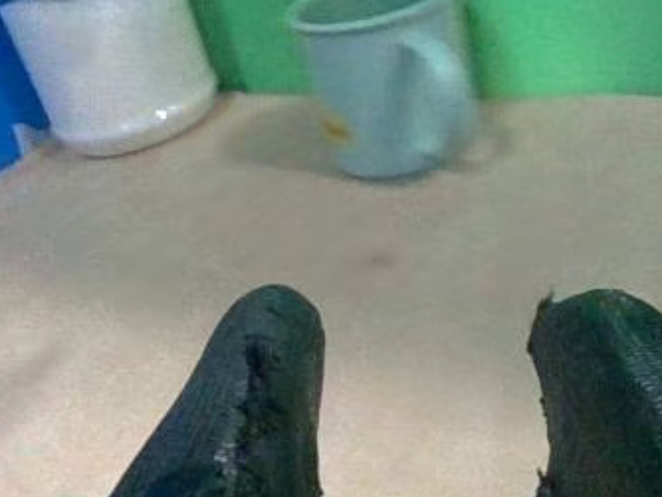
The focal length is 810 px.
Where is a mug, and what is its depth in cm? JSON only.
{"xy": [383, 32], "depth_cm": 34.9}
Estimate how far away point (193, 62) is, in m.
0.49
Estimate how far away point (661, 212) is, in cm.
31.8
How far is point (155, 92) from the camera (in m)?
0.49
